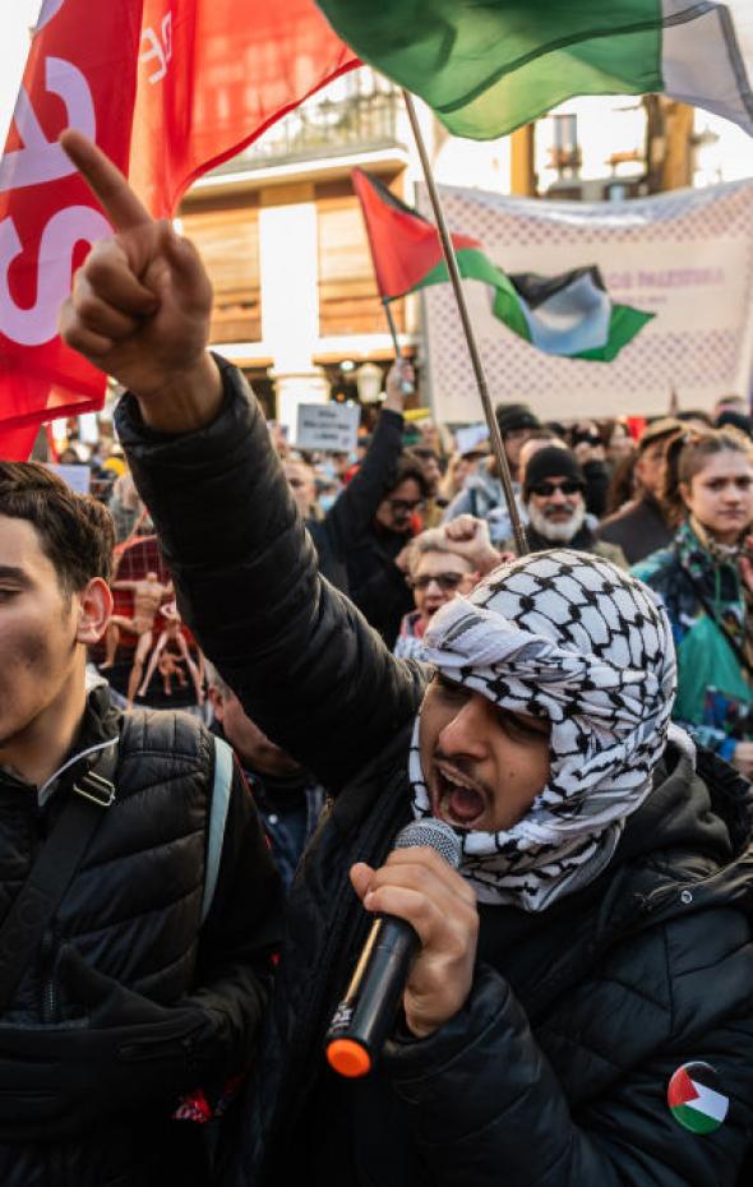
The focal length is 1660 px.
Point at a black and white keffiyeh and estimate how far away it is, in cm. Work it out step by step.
Pixel: (585, 700)
Endpoints: (546, 906), (569, 552)
Size in pixels = sqrt((569 - 546)**2 + (906 - 552)**2) = 355 px
Physical size ~ 37.7 cm
Depth = focal length * physical size / size in pixels = 1660 * 37.7 / 355 = 176.3 cm
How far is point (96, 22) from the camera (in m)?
2.268
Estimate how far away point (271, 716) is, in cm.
191.4
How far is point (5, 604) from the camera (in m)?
1.916
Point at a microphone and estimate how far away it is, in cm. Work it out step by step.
Pixel: (383, 969)
Endpoints: (342, 1074), (439, 821)
Size in pixels = sqrt((439 - 342)**2 + (1074 - 821)**2) = 271 px
Physical size ~ 23.9 cm
Depth = focal length * physical size / size in pixels = 1660 * 23.9 / 271 = 146.4 cm
